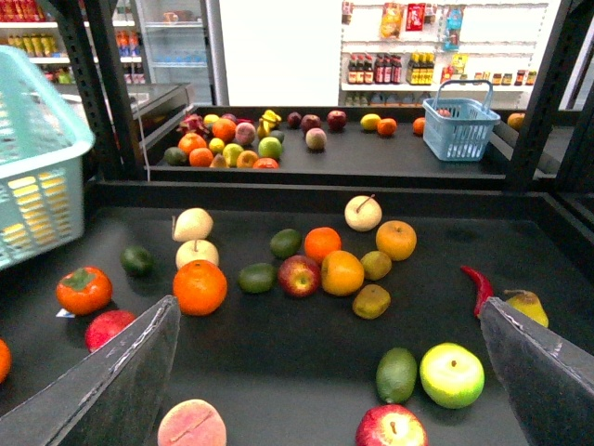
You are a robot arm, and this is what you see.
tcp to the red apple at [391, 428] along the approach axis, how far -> 0.178 m
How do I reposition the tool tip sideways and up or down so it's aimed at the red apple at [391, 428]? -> right by 0.102 m; down by 0.348 m
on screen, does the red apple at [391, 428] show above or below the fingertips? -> below
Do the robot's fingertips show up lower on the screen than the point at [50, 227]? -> yes
